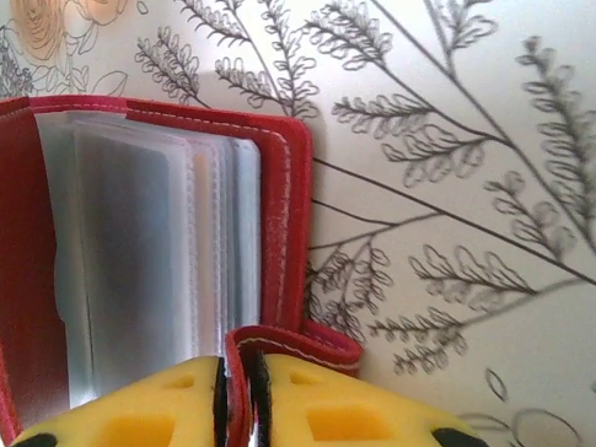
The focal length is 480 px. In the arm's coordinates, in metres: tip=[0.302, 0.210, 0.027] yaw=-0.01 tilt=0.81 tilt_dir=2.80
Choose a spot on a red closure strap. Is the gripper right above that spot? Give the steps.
Red closure strap: at (296, 345)
Spot straight below the gripper: (242, 377)
Error right in the picture ≈ 0.007 m
Error up in the picture ≈ 0.007 m
Picture right, in the arm's axes = (cos(yaw), sin(yaw)) = (cos(-0.01), sin(-0.01)) = (1.000, -0.010)
Picture up, in the arm's axes = (-sin(yaw), cos(yaw)) = (0.010, 1.000)
Move = error right × picture right + error up × picture up = 0.007 × (1.000, -0.010) + 0.007 × (0.010, 1.000) = (0.007, 0.007) m
Goal = tip + move = (0.302, 0.210) + (0.007, 0.007) = (0.309, 0.217) m
Distance to move = √(0.007² + 0.007²) = 0.010 m
Lined up (within 0.02 m)? 0.010 < 0.02, so yes
